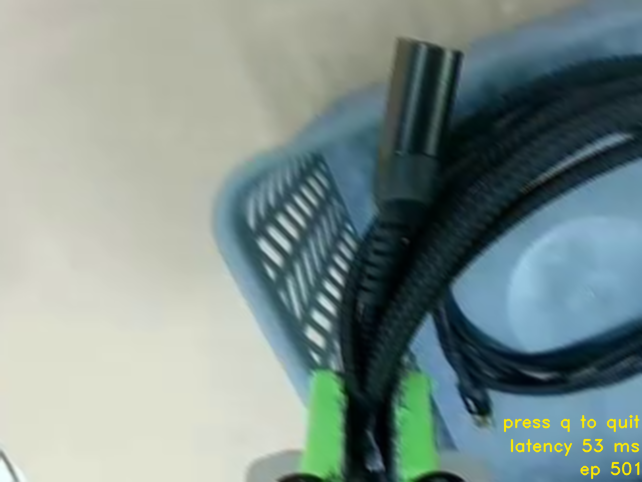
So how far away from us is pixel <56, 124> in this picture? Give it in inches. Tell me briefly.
Roughly 13.6 in.

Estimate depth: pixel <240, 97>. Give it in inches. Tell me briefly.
Looks like 12.9 in.

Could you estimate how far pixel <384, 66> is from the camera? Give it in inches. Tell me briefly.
Roughly 12.3 in.

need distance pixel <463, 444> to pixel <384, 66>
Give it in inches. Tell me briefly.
Best guess: 8.6 in.

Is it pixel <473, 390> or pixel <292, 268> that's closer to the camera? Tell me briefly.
Pixel <292, 268> is the nearer one.

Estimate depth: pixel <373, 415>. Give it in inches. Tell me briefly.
About 5.6 in from the camera.

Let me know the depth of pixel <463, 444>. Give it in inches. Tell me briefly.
Its depth is about 15.2 in.

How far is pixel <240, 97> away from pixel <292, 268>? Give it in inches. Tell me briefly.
It's about 4.5 in.

